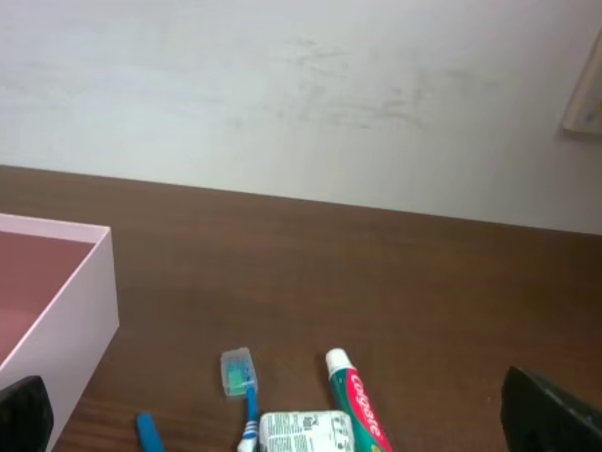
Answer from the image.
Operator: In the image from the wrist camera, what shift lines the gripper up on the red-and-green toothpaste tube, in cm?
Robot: right by 6.7 centimetres; down by 15.0 centimetres
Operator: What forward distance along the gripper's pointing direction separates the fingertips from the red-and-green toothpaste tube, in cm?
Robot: 11.4 centimetres
